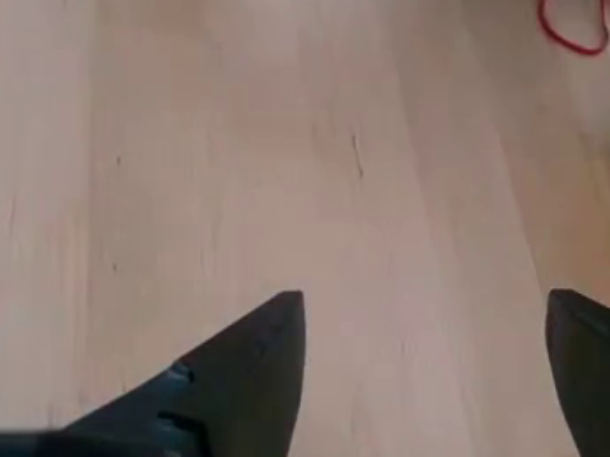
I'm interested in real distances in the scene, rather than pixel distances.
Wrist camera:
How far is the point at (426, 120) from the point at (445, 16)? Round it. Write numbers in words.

Seven centimetres.

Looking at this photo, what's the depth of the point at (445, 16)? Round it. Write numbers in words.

Thirty centimetres.

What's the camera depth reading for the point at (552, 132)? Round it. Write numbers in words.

Twenty-eight centimetres.

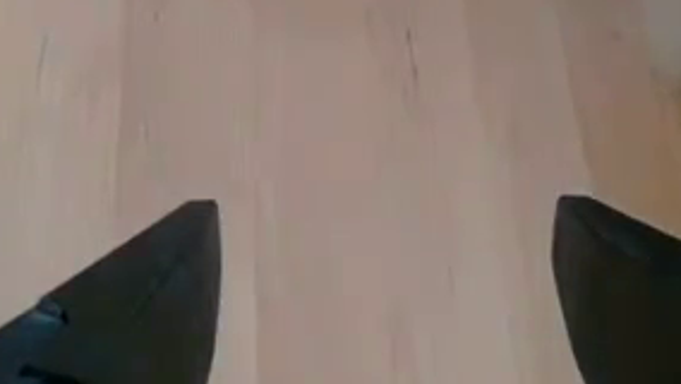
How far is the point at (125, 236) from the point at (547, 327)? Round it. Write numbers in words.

Fifteen centimetres.

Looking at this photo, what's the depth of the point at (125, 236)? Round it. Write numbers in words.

Twenty-five centimetres.

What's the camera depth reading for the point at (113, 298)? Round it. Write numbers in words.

Eight centimetres.

